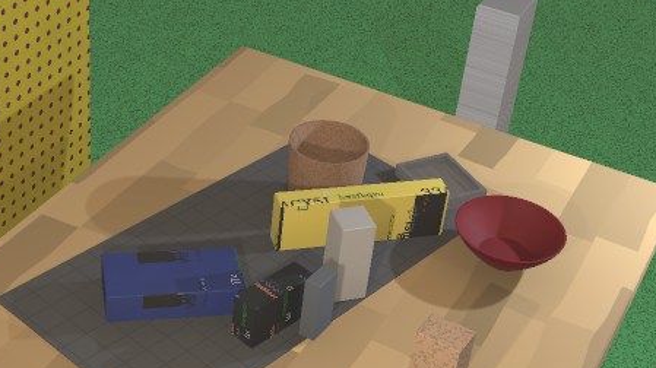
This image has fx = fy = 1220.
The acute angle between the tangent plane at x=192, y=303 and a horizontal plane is 90°.
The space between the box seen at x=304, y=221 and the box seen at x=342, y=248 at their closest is 44 mm.
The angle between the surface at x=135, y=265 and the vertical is 90°.
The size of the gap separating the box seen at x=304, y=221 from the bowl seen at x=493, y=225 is 11 mm.
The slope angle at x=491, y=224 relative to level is 45°.
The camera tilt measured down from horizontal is 35°.
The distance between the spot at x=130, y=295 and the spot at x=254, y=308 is 104 mm.
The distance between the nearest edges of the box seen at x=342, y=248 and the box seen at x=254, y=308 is 25 mm.
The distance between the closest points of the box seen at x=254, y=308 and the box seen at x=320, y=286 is 7 mm.
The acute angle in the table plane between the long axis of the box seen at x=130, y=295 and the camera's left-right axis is 13°.
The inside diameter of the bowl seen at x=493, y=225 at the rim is 97 mm.
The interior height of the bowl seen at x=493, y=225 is 29 mm.
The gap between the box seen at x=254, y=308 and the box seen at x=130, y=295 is 11 mm.
